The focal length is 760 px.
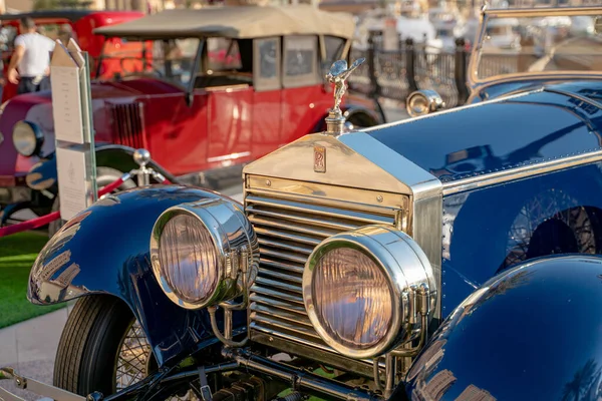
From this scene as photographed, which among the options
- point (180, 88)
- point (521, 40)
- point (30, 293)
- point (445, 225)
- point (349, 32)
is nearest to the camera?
point (445, 225)

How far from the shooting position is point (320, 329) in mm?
2076

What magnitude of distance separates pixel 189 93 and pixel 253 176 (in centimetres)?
436

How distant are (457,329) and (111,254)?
4.33 ft

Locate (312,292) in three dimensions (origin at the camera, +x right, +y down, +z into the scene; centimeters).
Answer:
(3, 25, 209)

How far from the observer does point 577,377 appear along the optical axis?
5.36 feet

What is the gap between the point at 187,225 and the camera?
91.3 inches

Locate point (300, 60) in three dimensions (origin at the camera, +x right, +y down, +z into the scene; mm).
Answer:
(-5, -1419, 7684)

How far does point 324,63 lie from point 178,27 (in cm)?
164

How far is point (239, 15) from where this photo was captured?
23.8 feet

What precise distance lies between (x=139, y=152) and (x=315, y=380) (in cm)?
267

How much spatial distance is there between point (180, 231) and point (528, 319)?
1088 mm

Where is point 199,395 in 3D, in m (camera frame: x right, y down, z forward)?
(-0.35, 0.68, 2.62)

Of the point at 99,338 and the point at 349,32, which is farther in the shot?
the point at 349,32

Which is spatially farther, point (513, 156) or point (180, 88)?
point (180, 88)

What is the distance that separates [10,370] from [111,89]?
461cm

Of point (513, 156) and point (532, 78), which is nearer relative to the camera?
point (513, 156)

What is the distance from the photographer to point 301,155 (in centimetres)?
243

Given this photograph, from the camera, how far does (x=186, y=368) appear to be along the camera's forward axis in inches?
101

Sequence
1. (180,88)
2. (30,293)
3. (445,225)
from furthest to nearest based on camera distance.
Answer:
(180,88) > (30,293) > (445,225)

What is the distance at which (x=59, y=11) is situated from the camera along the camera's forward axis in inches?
420

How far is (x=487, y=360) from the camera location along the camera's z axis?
5.72 feet

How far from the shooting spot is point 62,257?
2.71 metres
